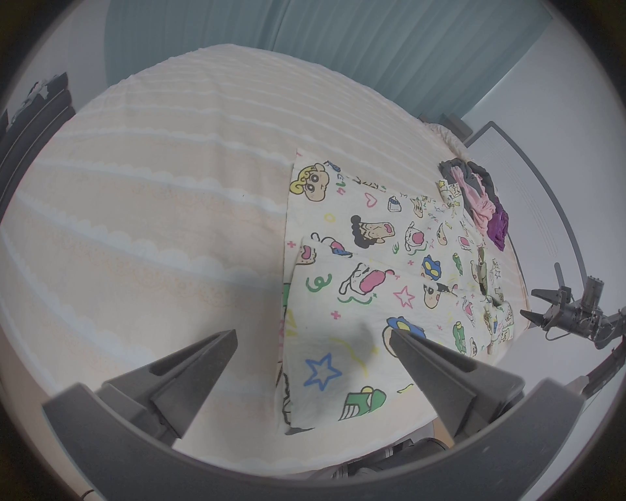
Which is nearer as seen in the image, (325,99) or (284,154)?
(284,154)

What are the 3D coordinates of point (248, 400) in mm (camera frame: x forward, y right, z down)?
(90, -45, 105)

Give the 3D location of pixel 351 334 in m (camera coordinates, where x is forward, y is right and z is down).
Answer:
(0.116, 0.029, 0.062)

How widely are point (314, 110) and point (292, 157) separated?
209 millimetres

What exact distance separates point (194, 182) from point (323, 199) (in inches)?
5.44

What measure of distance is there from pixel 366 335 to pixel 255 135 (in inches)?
10.65

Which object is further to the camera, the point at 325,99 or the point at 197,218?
the point at 325,99

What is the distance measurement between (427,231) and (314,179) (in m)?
0.20

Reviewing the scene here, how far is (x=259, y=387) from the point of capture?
0.10 m

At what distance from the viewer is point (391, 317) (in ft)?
0.44

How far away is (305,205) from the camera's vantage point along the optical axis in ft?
0.57

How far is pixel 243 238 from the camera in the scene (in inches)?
5.51

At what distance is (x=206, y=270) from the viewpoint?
11.7cm

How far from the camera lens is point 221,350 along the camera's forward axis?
0.242 ft

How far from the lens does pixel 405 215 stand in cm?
23.8

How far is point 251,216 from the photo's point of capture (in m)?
0.15

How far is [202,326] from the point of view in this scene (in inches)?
3.97

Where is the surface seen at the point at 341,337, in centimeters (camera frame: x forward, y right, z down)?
(11.3, 2.1, 6.3)

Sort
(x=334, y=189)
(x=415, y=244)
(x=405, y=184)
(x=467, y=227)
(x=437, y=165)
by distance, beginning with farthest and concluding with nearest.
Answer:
1. (x=437, y=165)
2. (x=467, y=227)
3. (x=405, y=184)
4. (x=415, y=244)
5. (x=334, y=189)

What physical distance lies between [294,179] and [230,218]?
8.7cm

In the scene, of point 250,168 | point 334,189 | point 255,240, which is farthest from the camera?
point 334,189

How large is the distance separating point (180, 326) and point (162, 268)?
47 mm
